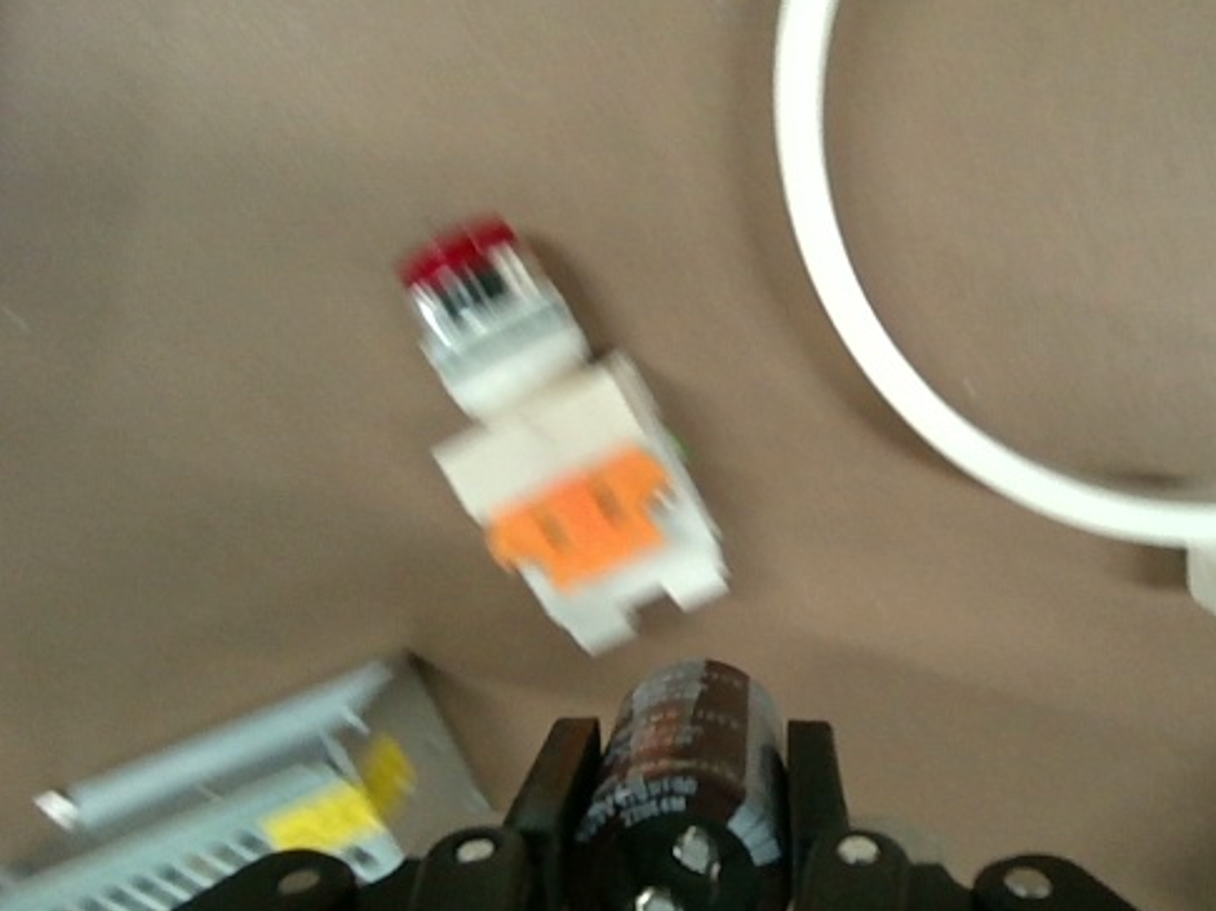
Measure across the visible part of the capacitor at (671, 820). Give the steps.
Actual size ≈ 2.7 cm
Opposite edges: (581, 820), (784, 820)
Size in pixels = 784 - 581 = 203 px
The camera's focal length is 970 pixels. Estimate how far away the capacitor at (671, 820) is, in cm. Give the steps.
Depth = focal length · actual size / size in pixels = 970 · 2.7 / 203 = 12.9 cm
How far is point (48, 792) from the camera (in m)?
0.224
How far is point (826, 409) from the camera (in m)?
0.201
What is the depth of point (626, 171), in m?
0.192
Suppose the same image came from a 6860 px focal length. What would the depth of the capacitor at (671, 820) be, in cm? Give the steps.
Depth = focal length · actual size / size in pixels = 6860 · 2.7 / 203 = 91.2 cm
